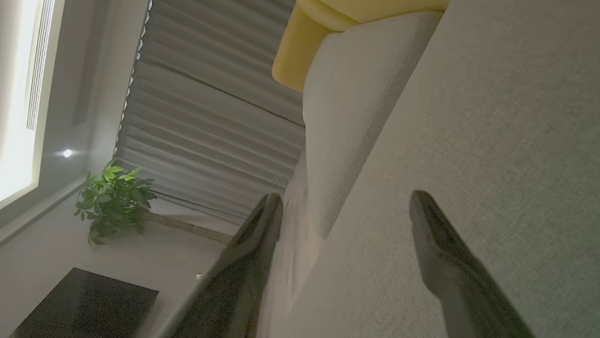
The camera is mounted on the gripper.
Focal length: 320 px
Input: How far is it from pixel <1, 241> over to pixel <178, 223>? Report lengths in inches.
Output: I'd say 57 inches.
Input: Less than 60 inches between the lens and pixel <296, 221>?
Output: no
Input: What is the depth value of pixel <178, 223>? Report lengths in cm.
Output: 377 centimetres.
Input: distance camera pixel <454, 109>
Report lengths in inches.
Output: Close to 10 inches.
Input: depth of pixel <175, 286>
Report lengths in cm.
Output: The camera is 323 centimetres from pixel <175, 286>.
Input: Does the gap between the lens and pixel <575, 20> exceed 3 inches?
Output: yes
